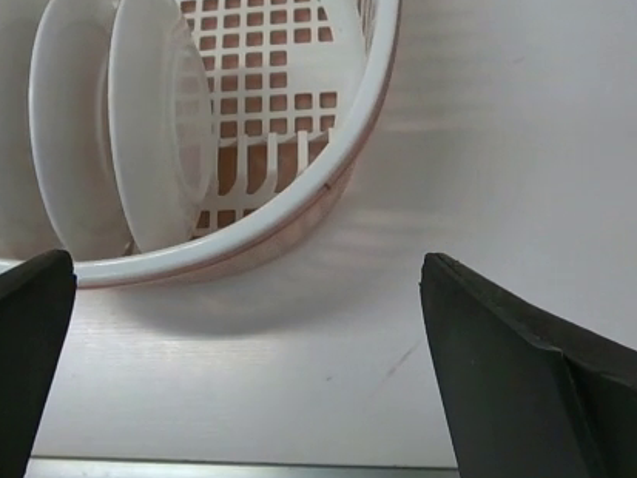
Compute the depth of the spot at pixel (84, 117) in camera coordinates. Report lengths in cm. 34.3
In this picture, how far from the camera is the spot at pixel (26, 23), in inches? 14.4
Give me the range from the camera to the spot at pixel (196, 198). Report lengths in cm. 40.5
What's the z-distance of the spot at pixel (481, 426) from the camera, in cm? 11.2
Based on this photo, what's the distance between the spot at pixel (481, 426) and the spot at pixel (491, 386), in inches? 0.4
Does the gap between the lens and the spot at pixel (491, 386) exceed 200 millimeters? No.
